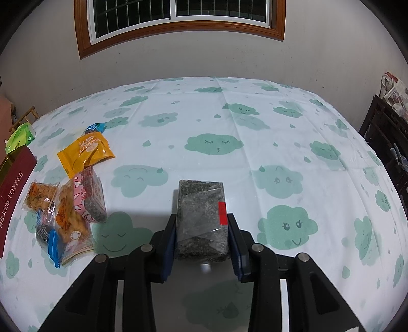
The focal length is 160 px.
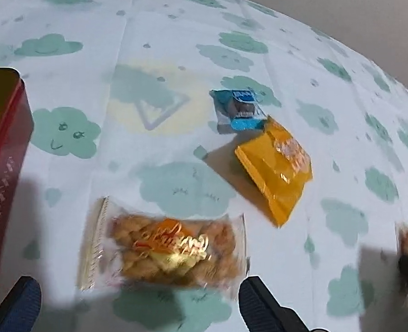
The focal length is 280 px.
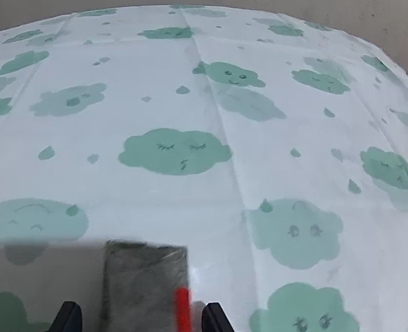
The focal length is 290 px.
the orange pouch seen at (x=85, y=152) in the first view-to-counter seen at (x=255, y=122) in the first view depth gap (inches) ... 2.9
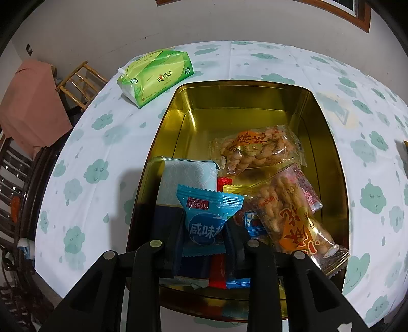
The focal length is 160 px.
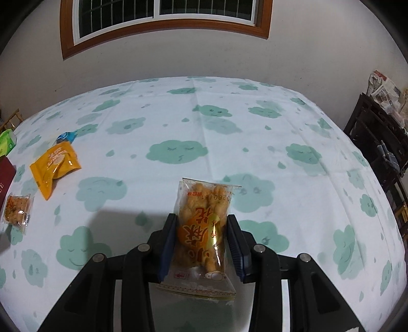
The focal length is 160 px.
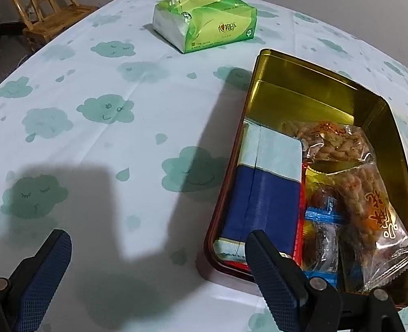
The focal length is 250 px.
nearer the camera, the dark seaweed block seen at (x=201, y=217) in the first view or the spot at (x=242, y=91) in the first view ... dark seaweed block seen at (x=201, y=217) in the first view
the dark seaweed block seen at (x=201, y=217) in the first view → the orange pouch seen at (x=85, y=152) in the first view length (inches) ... 6.6
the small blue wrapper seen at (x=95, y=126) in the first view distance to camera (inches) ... 8.2
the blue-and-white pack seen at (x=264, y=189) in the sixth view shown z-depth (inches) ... 6.9
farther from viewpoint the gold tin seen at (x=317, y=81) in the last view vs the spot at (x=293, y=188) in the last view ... gold tin seen at (x=317, y=81) in the last view
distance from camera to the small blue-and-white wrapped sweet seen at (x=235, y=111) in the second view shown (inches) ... 9.1
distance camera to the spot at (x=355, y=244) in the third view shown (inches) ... 6.2
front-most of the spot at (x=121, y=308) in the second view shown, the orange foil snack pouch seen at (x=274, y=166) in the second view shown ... spot at (x=121, y=308) in the second view shown
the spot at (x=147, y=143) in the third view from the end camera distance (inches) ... 8.4
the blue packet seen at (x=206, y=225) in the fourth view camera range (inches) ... 4.0
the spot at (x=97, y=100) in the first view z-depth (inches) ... 14.1
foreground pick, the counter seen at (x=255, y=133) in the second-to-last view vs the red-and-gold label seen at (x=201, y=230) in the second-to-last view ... red-and-gold label
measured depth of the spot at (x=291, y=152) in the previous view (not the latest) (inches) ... 7.8
